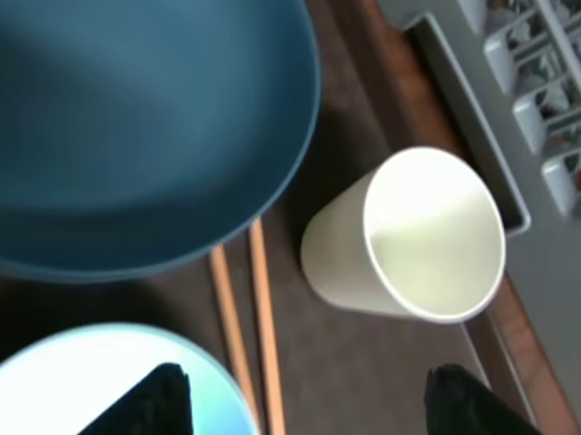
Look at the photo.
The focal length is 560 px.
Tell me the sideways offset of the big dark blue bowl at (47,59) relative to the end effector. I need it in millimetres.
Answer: Left by 122 mm
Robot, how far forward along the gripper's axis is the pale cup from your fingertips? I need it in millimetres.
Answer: Approx. 174 mm
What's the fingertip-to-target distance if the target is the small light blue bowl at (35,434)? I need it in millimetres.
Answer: Approx. 179 mm
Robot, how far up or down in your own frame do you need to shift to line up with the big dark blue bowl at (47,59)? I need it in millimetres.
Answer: Up by 15 mm
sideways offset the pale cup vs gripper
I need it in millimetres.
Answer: Right by 55 mm
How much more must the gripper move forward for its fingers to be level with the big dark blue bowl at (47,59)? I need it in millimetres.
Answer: Approx. 191 mm
